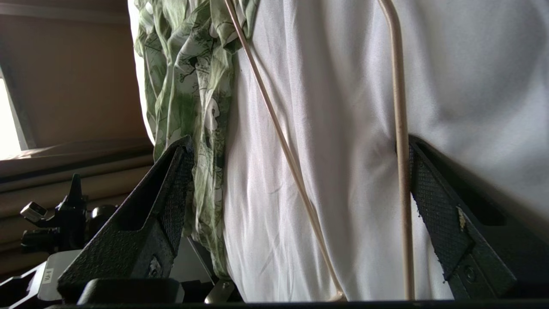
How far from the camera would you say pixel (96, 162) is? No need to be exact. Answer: Its depth is about 146 cm.
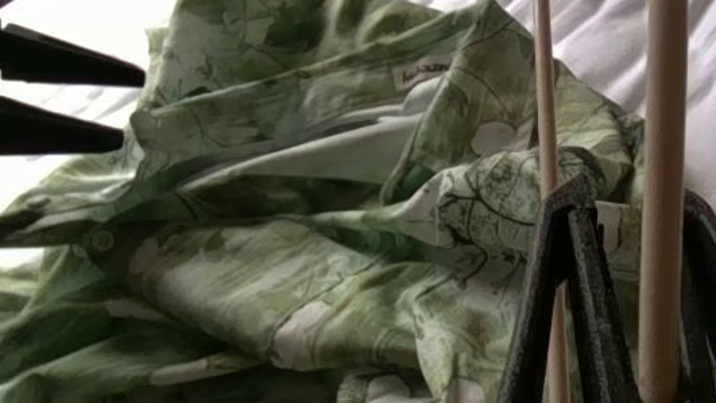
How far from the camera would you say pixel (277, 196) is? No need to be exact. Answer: Its depth is about 52 cm.
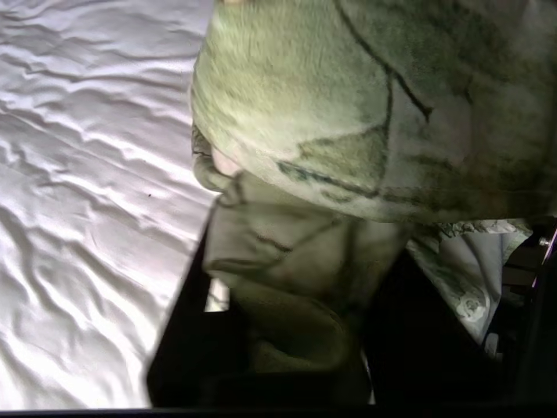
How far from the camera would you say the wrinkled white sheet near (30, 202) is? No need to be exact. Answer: Its depth is about 42 cm.
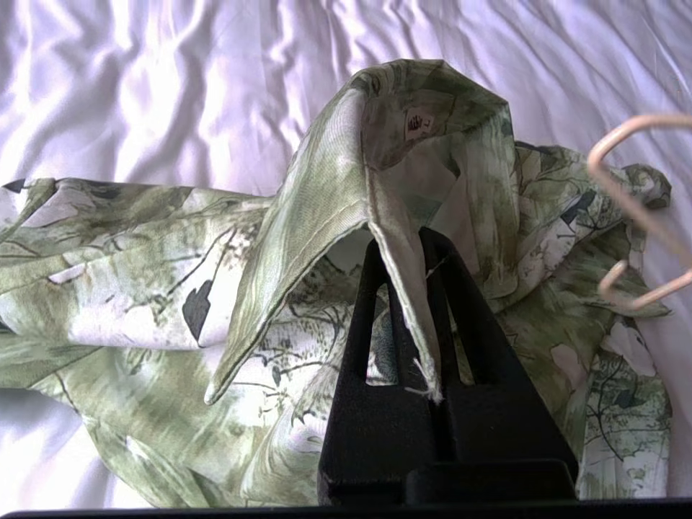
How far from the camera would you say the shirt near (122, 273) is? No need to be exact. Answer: Its depth is about 24 cm.
